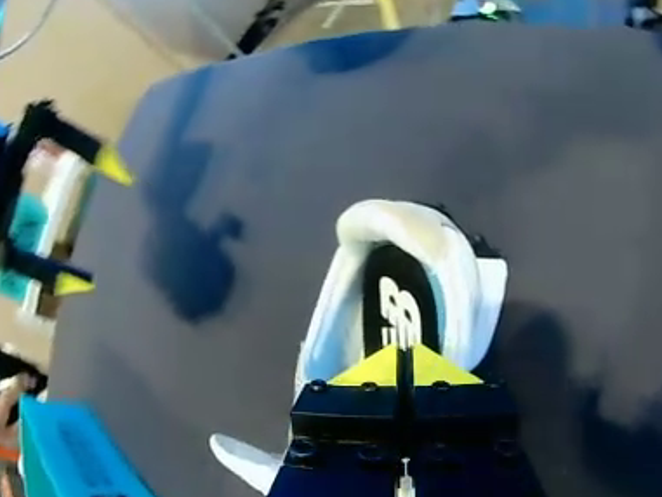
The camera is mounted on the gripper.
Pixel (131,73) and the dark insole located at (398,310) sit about 209.4 centimeters from each other.
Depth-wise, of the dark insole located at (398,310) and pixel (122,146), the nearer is the dark insole located at (398,310).
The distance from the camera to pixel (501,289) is 22.5 centimeters.
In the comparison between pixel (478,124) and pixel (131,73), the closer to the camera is pixel (478,124).
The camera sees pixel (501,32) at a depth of 29.4 centimeters.
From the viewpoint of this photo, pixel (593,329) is 19.1 centimeters away.
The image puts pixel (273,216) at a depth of 37.3 centimeters.
